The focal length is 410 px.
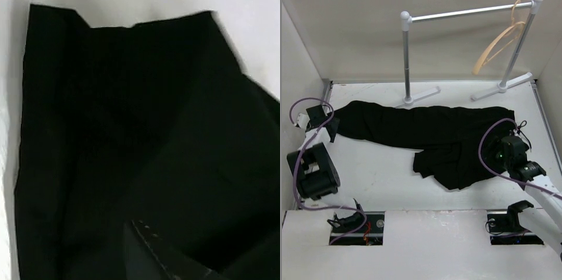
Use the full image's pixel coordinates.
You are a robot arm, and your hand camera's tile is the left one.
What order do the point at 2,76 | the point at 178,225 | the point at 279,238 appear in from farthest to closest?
the point at 279,238 → the point at 178,225 → the point at 2,76

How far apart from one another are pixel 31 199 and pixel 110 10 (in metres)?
0.104

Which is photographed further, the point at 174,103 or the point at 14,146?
the point at 174,103

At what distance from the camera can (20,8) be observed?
0.604 ft

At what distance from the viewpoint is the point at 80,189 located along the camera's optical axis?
0.712 ft

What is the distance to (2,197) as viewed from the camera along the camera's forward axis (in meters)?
0.194

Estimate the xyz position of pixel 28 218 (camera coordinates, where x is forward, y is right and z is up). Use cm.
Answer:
(20.3, -5.7, -4.0)

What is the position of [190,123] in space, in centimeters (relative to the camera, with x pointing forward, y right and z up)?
(24.9, 2.9, 0.9)

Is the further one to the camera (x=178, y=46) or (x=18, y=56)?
(x=178, y=46)

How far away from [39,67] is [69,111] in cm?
2.7

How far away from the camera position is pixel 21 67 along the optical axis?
18.9 cm

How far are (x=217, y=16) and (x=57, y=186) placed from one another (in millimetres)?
139

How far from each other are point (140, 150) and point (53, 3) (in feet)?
0.293

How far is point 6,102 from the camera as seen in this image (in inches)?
7.36

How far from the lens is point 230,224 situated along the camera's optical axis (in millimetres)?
295

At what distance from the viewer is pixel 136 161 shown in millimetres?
232

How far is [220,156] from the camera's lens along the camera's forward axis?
0.899ft

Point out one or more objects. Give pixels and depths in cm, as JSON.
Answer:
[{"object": "fabric", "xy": [137, 168], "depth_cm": 23.3}]
